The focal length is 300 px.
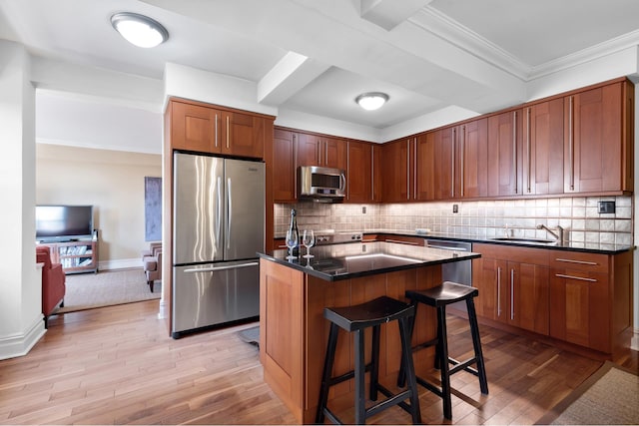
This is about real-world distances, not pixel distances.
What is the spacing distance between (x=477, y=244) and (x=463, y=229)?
2.92 feet

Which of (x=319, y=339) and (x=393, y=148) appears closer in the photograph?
(x=319, y=339)

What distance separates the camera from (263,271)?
2.14 meters

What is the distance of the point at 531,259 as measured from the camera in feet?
9.24

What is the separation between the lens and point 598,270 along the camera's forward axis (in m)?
2.41

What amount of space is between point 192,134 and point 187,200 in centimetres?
68

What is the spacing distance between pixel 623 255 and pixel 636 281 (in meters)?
0.40

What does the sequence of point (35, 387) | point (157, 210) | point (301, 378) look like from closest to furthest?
point (301, 378), point (35, 387), point (157, 210)

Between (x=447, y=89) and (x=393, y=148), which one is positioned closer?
(x=447, y=89)

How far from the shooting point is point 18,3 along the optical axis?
6.79ft

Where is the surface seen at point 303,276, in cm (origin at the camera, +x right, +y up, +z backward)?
(-9, -36, -165)

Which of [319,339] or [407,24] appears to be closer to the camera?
[319,339]

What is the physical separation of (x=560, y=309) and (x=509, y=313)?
1.46ft

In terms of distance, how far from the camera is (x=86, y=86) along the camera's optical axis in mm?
2984

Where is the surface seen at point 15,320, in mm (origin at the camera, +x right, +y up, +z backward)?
(-2601, -922, -2539)

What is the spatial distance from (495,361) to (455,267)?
1.25 meters

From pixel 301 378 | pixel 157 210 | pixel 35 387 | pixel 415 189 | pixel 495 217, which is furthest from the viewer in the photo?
pixel 157 210

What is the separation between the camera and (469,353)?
8.25ft

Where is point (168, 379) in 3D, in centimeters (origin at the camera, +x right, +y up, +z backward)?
(-110, -121, -216)

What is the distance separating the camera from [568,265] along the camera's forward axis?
258 centimetres

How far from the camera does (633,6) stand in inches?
82.4

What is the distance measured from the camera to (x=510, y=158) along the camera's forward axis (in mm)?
3297

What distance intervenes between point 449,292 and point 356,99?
8.81 ft
